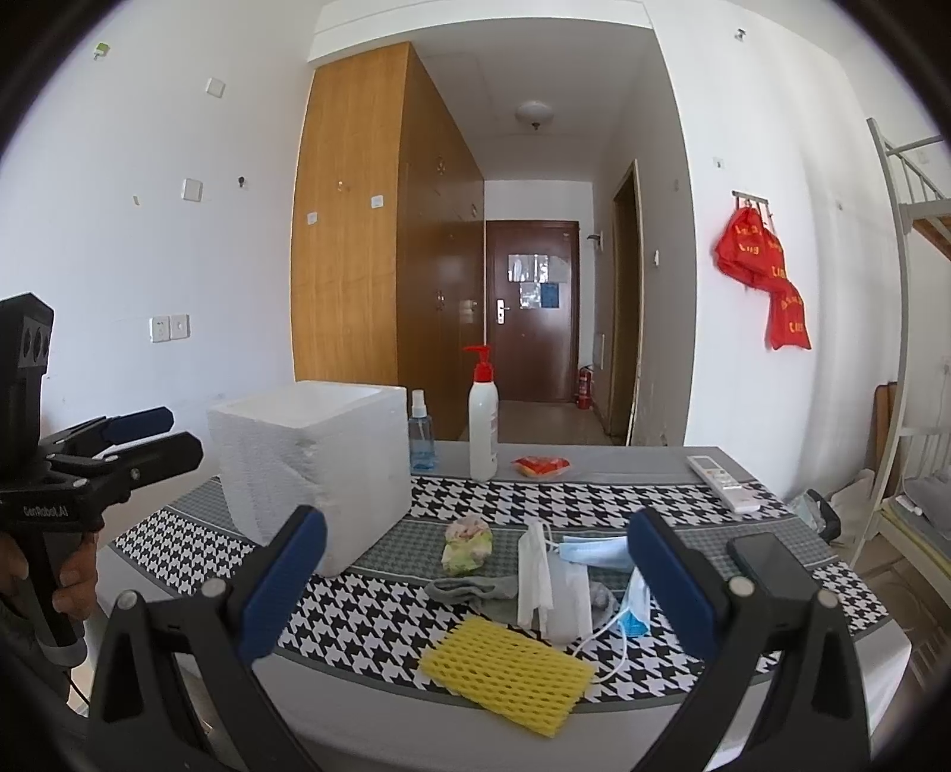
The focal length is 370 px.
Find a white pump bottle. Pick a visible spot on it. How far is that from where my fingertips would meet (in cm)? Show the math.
Where the fingertips would meet: pixel (479, 504), depth: about 12.9 cm
White pump bottle: pixel (483, 422), depth: about 51.3 cm
Ahead = object depth - fingertip depth = 51.3 - 12.9 = 38.4 cm
Right of the fingertips: about 0.9 cm
Down from the fingertips: about -1.1 cm
Total distance = sqrt(ahead^2 + right^2 + down^2) = sqrt(38.4^2 + 0.9^2 + (-1.1)^2) = 38.4 cm
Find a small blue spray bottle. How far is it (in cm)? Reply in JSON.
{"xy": [421, 434], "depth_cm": 56.8}
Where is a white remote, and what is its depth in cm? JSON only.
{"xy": [721, 474], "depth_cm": 47.0}
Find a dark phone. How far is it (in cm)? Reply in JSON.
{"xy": [767, 562], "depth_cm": 26.8}
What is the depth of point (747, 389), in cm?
123.6
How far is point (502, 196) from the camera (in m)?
3.571
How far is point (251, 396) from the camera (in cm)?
37.9
